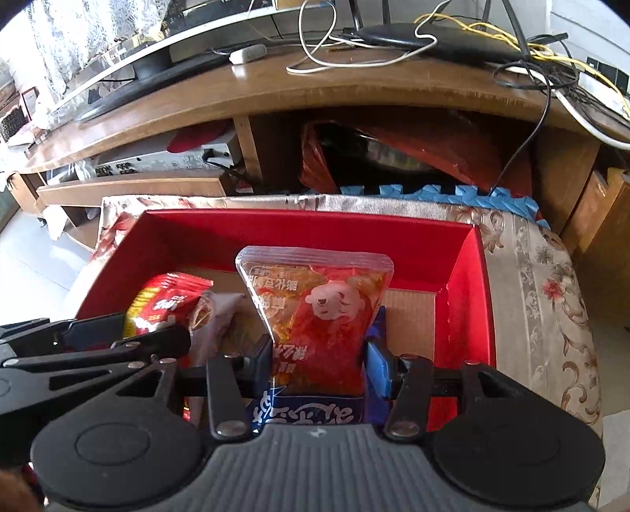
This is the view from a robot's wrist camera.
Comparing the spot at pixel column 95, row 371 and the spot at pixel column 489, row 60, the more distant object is the spot at pixel column 489, row 60.
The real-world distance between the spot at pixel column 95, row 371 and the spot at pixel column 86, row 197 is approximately 50.3 centimeters.
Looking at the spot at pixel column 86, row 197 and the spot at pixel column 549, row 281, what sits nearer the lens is the spot at pixel column 549, row 281.
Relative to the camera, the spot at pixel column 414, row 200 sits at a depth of 26.8 centimeters.
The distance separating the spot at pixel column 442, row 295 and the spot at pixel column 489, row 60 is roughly 28.8 centimeters.
